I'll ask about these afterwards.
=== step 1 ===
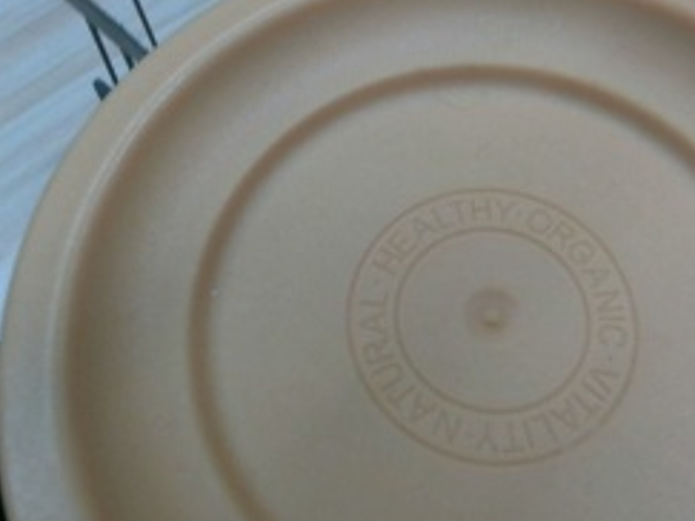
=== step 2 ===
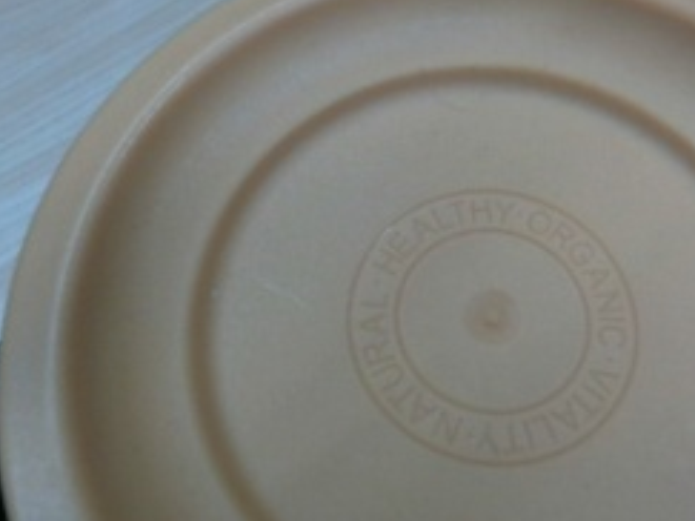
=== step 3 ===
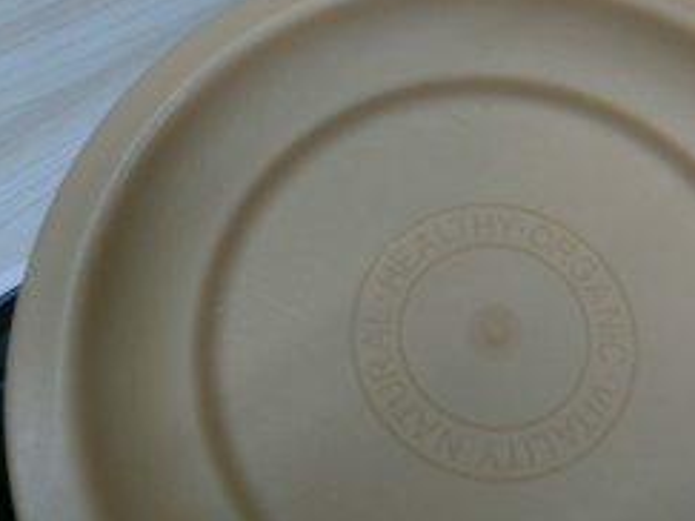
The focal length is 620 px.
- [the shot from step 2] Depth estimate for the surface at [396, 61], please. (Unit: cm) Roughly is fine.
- 9 cm
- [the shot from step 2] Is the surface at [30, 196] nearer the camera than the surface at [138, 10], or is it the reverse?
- the surface at [30, 196]
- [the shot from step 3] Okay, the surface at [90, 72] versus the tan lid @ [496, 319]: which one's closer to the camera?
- the tan lid @ [496, 319]
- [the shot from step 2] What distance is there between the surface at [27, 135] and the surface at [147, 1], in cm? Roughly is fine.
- 9 cm
